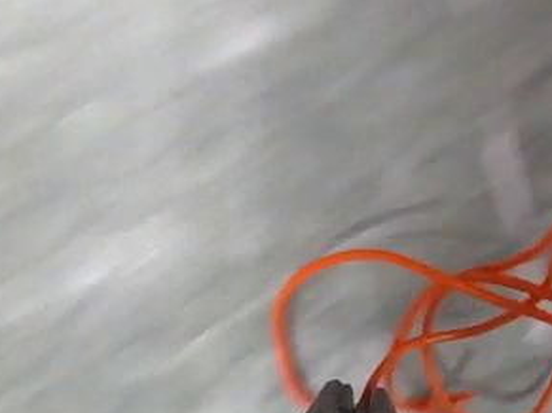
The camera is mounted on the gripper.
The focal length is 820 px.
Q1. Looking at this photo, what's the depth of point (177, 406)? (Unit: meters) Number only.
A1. 0.176

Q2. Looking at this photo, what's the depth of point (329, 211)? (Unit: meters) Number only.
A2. 0.153

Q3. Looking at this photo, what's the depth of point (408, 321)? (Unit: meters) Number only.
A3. 0.161

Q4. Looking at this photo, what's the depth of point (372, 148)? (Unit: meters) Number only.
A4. 0.147

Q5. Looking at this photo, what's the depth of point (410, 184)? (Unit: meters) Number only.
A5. 0.149

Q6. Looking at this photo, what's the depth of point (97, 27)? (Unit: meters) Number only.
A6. 0.144

